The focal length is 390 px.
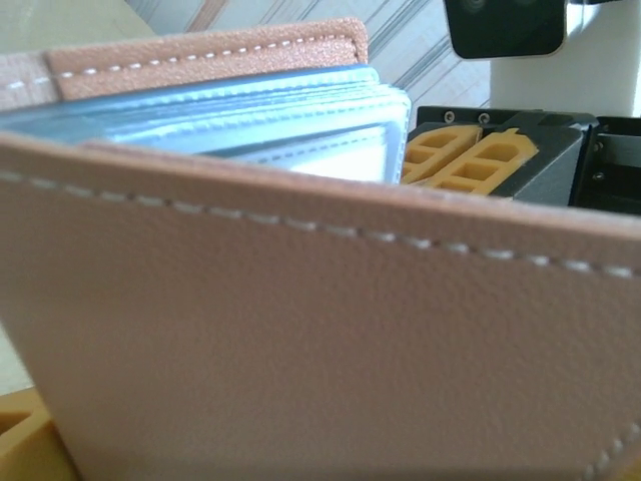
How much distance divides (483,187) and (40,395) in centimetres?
10.4

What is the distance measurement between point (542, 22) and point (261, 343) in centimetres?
13.9

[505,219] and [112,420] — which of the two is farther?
[112,420]

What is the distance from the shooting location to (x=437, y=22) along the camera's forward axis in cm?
56.7

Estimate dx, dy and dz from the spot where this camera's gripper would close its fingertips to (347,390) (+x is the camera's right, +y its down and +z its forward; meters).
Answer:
(0.003, -0.014, -0.041)

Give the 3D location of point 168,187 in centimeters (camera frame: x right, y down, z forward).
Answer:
(-1.6, -0.6, 4.3)

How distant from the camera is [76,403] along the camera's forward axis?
0.062 metres

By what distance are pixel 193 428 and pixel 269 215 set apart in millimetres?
40

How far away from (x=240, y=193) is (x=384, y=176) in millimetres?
50

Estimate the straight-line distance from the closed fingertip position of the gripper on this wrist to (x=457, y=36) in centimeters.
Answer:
13.6

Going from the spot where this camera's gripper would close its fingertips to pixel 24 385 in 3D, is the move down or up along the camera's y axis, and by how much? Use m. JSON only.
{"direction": "down", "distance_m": 0.058}

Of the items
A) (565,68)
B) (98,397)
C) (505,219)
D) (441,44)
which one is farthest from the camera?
(441,44)

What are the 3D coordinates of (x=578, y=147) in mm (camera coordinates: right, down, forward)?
(75, -26, 111)

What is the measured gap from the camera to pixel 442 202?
39 mm

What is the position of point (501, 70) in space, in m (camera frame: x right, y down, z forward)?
(0.072, -0.065, 0.151)

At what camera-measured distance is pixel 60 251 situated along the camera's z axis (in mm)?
49

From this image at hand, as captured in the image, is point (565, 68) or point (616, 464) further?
point (565, 68)

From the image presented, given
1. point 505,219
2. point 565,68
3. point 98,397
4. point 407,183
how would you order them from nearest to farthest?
point 505,219
point 98,397
point 407,183
point 565,68

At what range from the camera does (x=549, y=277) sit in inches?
1.56

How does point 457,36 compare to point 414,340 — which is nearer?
point 414,340

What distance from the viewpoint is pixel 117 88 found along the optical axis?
60mm

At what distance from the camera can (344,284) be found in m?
0.045

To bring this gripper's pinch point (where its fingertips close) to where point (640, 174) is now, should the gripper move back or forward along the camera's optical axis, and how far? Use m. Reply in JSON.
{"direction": "forward", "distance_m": 0.029}

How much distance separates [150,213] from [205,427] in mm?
36

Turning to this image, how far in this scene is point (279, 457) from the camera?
2.41 inches

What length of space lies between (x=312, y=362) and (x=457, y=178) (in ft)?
0.255

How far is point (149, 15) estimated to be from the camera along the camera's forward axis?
2.133 feet
